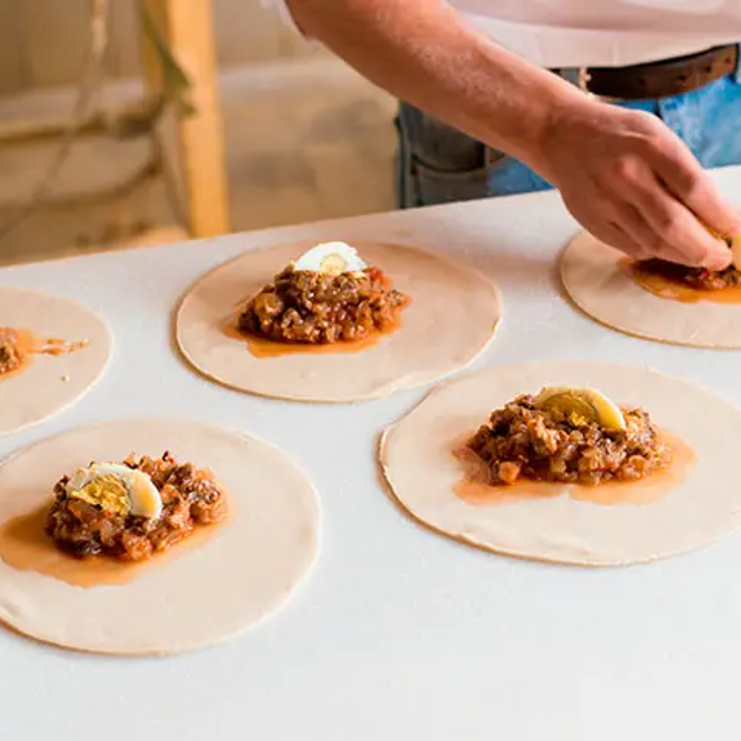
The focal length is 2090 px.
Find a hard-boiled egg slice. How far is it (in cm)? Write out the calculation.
Location: (117, 489)
Opposite edges: (71, 477), (162, 503)
Apparent span = sqrt((162 - 71)^2 + (503 - 477)^2) = 95 px
Physical span: about 4.8 cm
Distance from the camera = focal length * physical span / apparent span = 2090 * 4.8 / 95 = 105.6 cm
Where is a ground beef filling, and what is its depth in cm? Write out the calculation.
Location: (564, 448)
Opposite edges: (468, 443), (669, 454)
Apparent span = sqrt((669 - 468)^2 + (454 - 443)^2) = 201 px
Physical span: about 10.6 cm
Distance from the camera = focal length * physical span / apparent span = 2090 * 10.6 / 201 = 110.2 cm
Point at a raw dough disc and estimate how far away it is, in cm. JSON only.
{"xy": [564, 515], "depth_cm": 107.7}
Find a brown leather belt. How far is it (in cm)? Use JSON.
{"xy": [715, 63], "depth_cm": 139.9}
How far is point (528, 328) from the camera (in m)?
1.235
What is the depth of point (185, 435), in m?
1.143
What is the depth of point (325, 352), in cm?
121.1
